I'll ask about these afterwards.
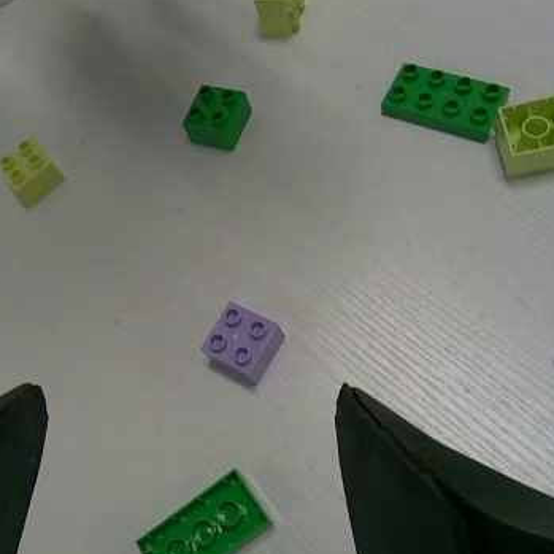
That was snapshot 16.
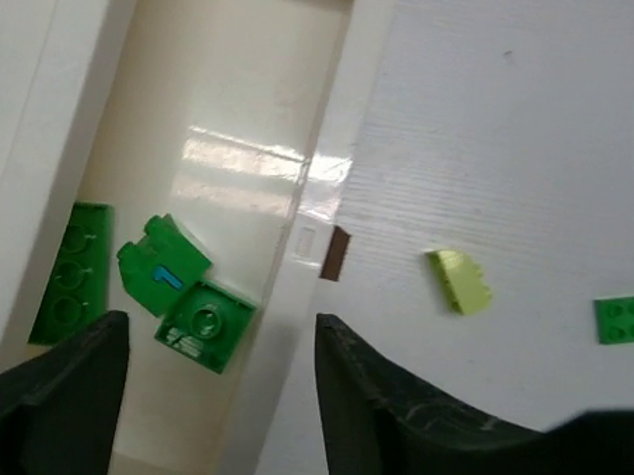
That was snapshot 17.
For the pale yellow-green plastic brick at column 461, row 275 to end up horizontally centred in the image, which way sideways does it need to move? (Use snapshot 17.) left
